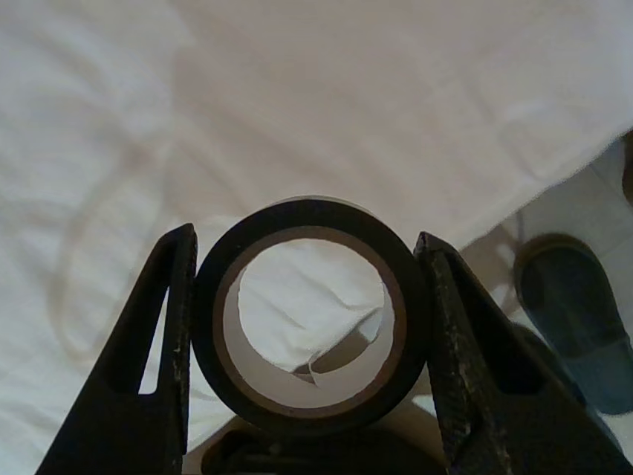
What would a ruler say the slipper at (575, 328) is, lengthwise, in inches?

About 10.1 inches

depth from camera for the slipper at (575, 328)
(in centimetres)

About 59.8 centimetres

